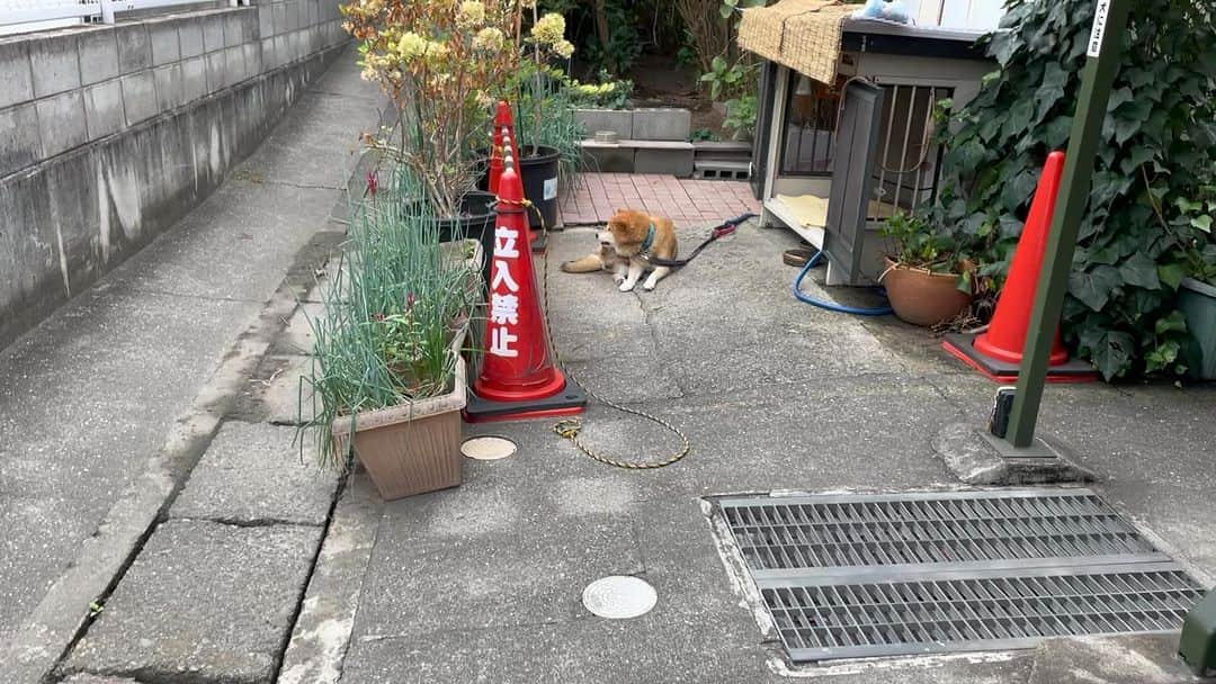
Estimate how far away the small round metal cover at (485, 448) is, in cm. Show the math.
Edges: (460, 448), (517, 448)
Real span ~ 21.8 cm
Span in the image = 517 - 460 = 57 px
Focal length ~ 900 px
Depth = focal length * real span / span in the image = 900 * 21.8 / 57 = 344.2 cm
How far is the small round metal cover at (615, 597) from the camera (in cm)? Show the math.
Edges: (581, 597), (658, 597)
Real span ~ 22.6 cm
Span in the image = 658 - 581 = 77 px
Depth = focal length * real span / span in the image = 900 * 22.6 / 77 = 264.2 cm
